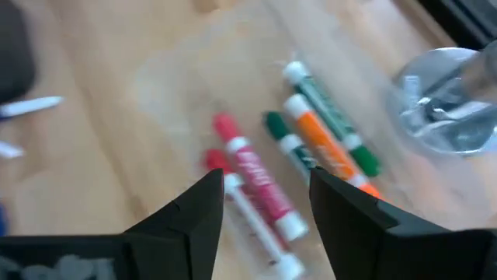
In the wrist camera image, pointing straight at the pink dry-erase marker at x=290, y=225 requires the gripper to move down.
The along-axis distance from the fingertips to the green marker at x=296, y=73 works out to 15 cm.
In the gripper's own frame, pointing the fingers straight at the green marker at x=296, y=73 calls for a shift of 4 cm right and 3 cm up.
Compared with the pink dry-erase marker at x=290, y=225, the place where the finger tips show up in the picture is higher.
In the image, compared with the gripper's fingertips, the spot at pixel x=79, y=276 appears lower.
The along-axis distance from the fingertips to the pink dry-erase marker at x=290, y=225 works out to 6 cm.
